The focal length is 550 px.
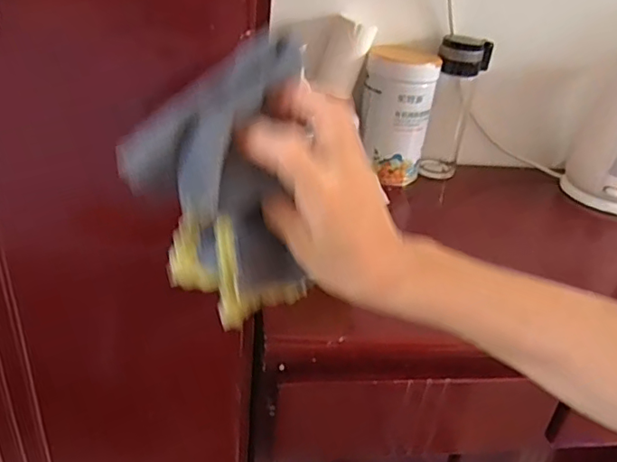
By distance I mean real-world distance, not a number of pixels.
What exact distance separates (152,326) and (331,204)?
0.842 m

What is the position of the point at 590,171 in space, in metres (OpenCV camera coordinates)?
(0.468, -0.098, 0.905)

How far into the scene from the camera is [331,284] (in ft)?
1.245

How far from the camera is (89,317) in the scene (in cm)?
104.7

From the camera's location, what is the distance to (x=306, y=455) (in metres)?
1.128

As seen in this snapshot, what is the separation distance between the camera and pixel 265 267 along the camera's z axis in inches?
16.04

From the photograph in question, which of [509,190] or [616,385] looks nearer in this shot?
[616,385]

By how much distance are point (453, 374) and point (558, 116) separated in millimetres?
583

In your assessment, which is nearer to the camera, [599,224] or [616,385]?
[616,385]

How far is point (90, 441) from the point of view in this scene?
1.015 meters

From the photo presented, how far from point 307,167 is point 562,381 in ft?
0.693

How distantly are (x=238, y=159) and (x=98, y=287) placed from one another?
80.4 centimetres

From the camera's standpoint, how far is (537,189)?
99.3 centimetres

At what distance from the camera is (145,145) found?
324 millimetres

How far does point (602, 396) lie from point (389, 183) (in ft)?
1.915

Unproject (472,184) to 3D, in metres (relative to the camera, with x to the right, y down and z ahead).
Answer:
(0.330, -0.093, 1.100)

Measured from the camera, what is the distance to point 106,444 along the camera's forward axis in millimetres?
1028

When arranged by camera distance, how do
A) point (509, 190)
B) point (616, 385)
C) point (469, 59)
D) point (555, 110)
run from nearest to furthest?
1. point (616, 385)
2. point (469, 59)
3. point (555, 110)
4. point (509, 190)

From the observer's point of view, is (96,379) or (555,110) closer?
(555,110)

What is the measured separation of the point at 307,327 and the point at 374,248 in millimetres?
351

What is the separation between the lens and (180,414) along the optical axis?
1.105 metres

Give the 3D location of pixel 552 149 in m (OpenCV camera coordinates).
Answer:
(0.433, -0.145, 0.969)

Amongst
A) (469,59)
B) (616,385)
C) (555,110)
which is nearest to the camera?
(616,385)
